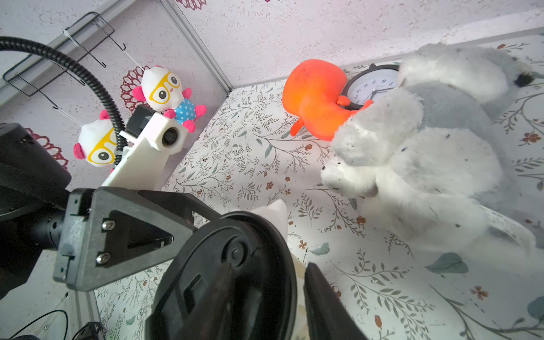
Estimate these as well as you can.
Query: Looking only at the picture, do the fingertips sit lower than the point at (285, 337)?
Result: no
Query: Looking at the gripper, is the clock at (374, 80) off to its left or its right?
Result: right
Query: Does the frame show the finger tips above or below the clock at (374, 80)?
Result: below
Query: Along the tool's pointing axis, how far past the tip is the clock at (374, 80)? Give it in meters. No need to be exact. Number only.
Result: 0.32
